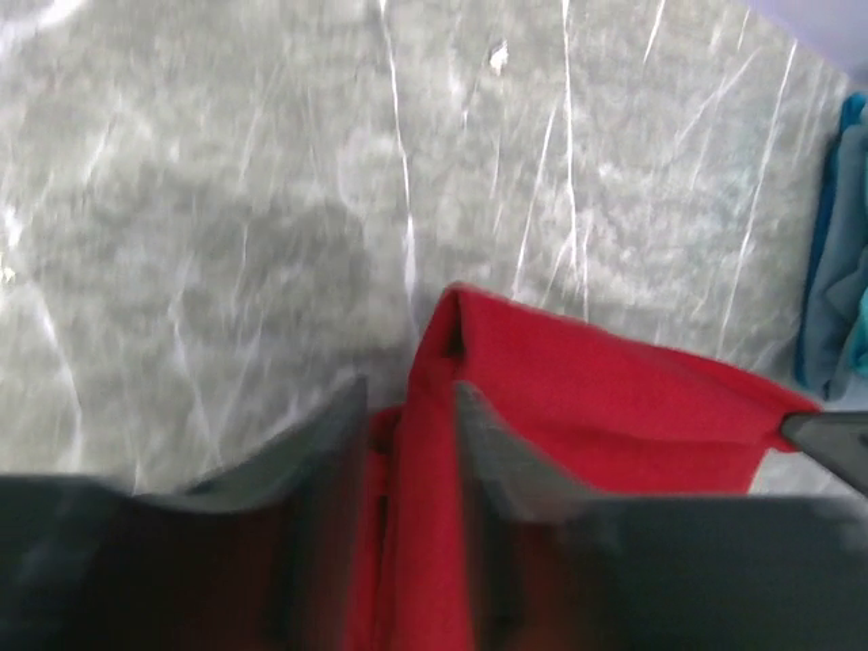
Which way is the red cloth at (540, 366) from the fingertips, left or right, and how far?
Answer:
0.046 m to the right
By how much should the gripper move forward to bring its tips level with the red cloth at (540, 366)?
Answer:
About 0.035 m
